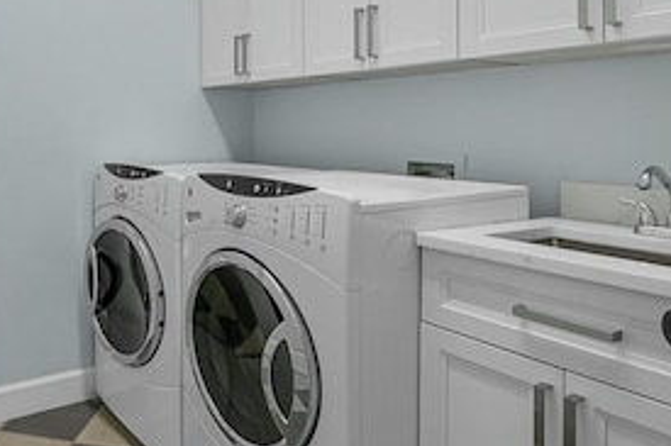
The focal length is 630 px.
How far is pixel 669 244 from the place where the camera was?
65.5 inches

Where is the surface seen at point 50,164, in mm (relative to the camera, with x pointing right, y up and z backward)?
(-1115, 221, -2296)

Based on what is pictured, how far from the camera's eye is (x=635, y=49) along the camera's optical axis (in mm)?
1726

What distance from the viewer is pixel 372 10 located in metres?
2.01

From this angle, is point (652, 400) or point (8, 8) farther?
point (8, 8)

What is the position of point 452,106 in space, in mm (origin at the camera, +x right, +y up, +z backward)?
(359, 397, -2220)

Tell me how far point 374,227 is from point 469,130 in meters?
0.84

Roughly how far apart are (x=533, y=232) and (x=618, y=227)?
0.77 feet

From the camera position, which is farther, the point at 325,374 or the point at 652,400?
the point at 325,374

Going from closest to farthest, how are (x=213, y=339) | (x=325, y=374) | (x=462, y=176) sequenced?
(x=325, y=374), (x=213, y=339), (x=462, y=176)

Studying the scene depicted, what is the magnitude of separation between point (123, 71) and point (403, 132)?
1.14 meters

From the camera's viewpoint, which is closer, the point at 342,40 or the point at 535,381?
the point at 535,381

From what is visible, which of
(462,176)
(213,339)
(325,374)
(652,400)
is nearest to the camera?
(652,400)

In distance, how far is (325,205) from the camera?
1468 mm

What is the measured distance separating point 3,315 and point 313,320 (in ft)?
4.67

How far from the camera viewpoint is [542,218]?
2.03 meters

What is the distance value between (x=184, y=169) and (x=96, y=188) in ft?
1.52

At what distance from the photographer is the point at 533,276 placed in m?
1.40

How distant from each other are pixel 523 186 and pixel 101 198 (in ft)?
4.79

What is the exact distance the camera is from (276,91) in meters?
2.86

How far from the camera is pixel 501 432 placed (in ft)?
4.84

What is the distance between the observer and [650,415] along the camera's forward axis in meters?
1.26

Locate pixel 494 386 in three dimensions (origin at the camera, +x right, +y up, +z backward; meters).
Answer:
(0.29, -0.32, -1.48)
